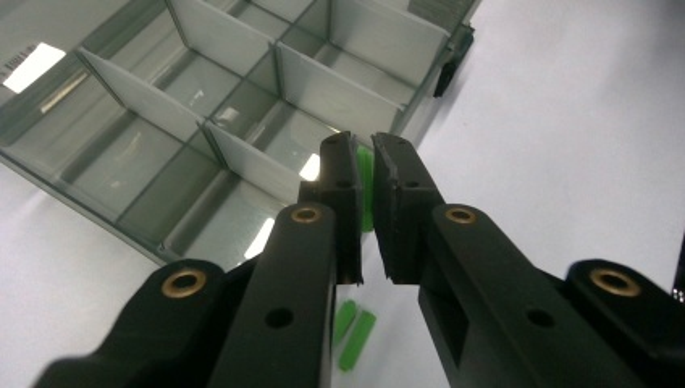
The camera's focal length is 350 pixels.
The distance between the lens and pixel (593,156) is 196mm.
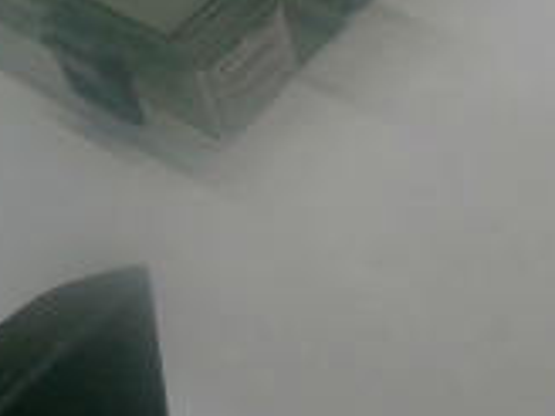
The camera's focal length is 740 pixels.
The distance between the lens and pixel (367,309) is 191mm.
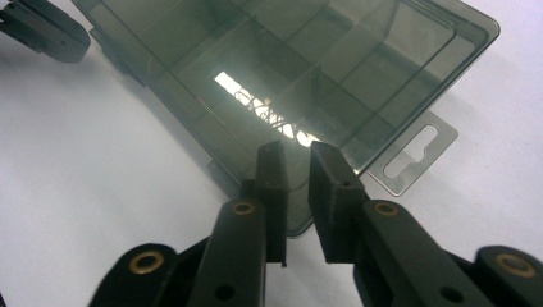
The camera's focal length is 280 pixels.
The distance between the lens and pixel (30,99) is 209mm.
